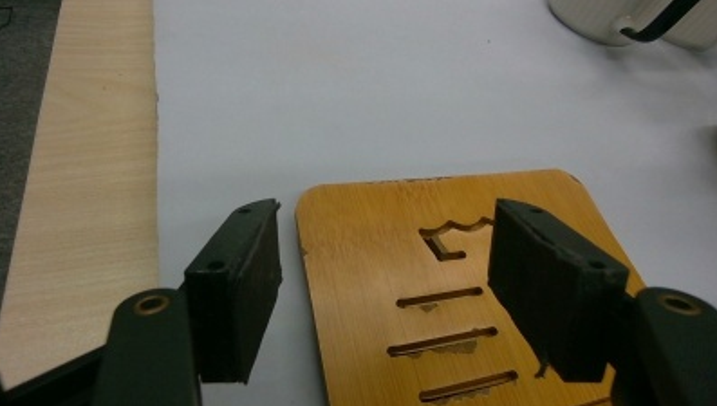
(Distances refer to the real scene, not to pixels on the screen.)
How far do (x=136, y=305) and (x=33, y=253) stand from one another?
0.401ft

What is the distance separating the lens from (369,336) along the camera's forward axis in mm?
134

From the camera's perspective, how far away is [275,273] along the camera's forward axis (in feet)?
0.317

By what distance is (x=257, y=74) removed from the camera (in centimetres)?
20.5

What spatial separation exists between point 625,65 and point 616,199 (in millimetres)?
151

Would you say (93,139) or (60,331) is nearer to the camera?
(60,331)

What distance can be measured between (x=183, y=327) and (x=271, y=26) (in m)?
0.214

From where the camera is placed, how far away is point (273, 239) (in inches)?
3.73

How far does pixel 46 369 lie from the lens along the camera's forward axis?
13.0cm

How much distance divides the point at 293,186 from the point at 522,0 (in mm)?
279

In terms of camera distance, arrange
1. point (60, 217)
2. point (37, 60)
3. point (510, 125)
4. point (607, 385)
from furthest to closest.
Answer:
point (37, 60) → point (510, 125) → point (60, 217) → point (607, 385)

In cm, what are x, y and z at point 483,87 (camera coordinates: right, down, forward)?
(7.7, -7.2, 24.2)

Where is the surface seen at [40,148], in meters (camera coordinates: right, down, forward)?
(-0.147, -0.025, 0.176)

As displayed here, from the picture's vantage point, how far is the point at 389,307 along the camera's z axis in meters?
0.141

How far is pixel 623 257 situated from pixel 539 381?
0.077 metres

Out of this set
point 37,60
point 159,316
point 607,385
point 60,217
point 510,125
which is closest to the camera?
point 159,316

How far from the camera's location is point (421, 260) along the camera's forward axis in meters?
0.154

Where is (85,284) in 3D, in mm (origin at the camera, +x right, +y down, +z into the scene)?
(-105, 31, 148)

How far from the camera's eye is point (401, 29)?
26.0cm

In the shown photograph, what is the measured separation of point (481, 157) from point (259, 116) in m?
0.116

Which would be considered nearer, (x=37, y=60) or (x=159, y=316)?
(x=159, y=316)

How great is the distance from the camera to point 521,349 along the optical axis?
0.143 m
